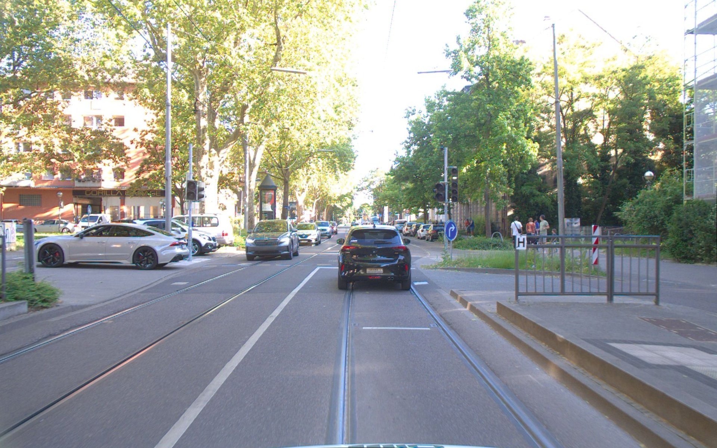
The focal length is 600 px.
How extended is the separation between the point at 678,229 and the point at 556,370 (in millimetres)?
18126

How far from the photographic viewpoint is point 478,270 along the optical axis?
58.7ft

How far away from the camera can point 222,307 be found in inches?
429

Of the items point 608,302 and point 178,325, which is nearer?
point 178,325

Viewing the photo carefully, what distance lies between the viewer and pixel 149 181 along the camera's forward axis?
59.9m

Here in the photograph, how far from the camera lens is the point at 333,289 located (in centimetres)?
1366

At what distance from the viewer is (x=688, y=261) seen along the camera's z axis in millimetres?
21310

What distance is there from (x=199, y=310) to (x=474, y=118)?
29.0 m

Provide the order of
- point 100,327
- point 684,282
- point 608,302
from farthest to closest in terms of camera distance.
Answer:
point 684,282 > point 608,302 > point 100,327

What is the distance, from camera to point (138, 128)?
67.6 meters

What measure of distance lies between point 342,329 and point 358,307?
2.43 m

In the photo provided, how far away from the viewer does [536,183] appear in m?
43.6

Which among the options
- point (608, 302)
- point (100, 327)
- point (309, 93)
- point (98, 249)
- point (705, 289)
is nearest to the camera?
point (100, 327)

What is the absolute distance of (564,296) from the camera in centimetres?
1066

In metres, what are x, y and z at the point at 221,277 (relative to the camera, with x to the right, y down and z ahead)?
(-4.01, 1.53, 16.94)

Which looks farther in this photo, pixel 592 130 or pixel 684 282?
pixel 592 130

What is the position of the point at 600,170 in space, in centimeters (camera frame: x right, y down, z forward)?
(1877, -378, 4787)

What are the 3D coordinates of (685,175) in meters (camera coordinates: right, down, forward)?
(12.30, -1.65, 23.09)

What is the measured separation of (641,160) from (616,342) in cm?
4316

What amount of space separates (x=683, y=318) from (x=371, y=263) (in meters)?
6.56

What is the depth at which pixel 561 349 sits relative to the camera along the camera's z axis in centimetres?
656

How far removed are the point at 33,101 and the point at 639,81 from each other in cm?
5255

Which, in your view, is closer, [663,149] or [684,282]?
[684,282]
